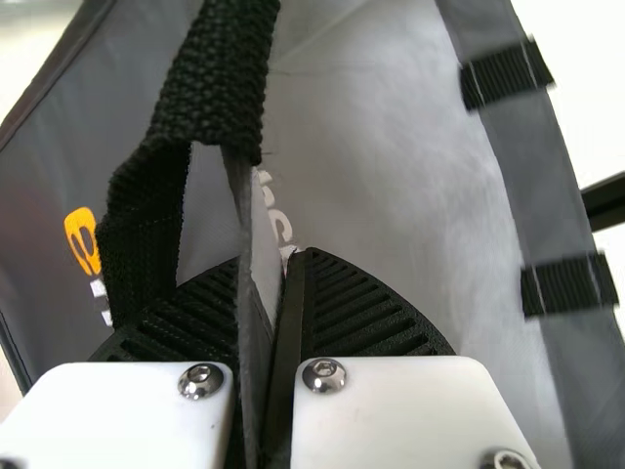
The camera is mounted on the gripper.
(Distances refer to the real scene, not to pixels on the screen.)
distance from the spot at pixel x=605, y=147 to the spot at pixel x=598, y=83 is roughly five centimetres
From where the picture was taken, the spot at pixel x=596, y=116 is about thirty-three centimetres away.
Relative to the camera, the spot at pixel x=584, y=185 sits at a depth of thirty-six centimetres.
